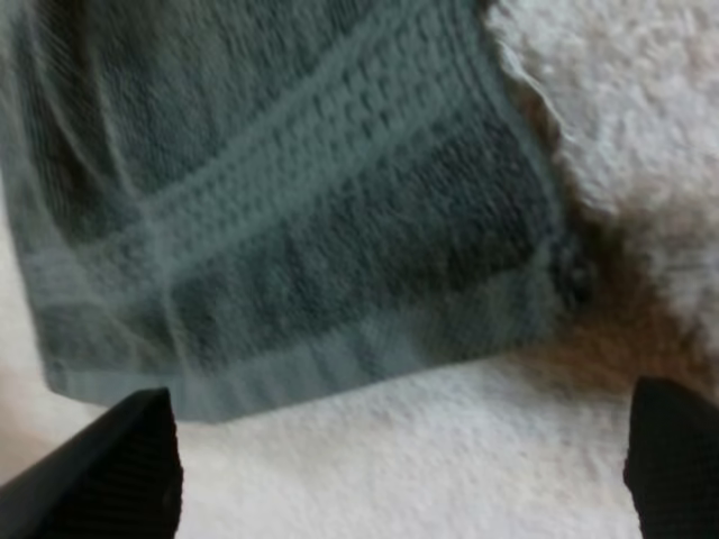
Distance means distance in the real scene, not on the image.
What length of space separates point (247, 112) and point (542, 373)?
101 millimetres

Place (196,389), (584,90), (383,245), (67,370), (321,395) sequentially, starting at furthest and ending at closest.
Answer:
(67,370)
(196,389)
(321,395)
(383,245)
(584,90)

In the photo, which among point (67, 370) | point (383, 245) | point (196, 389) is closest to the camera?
point (383, 245)

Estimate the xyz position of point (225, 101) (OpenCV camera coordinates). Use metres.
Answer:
(-0.039, -0.048, 0.186)

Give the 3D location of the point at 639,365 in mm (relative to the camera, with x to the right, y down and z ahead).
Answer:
(50, 16, 125)

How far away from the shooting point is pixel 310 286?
18.1cm

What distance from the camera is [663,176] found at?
114 millimetres

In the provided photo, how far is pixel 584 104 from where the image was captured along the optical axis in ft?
0.395

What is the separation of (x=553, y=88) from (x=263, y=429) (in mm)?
143

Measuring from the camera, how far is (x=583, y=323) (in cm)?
13.1

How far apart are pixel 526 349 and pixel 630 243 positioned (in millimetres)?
32

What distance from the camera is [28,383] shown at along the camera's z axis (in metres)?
0.364

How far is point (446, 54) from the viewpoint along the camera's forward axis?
0.137 metres

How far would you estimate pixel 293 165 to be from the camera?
17.3cm

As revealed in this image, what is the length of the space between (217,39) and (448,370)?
10.6cm

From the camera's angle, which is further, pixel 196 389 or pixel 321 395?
pixel 196 389

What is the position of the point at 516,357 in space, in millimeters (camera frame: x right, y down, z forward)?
(31, 16, 144)

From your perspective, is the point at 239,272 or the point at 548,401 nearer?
the point at 548,401

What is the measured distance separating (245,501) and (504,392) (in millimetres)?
126

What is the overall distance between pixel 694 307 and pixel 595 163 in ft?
0.097

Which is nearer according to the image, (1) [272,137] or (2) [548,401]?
(2) [548,401]

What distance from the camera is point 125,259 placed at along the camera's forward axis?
9.71 inches

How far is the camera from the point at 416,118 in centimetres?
14.5
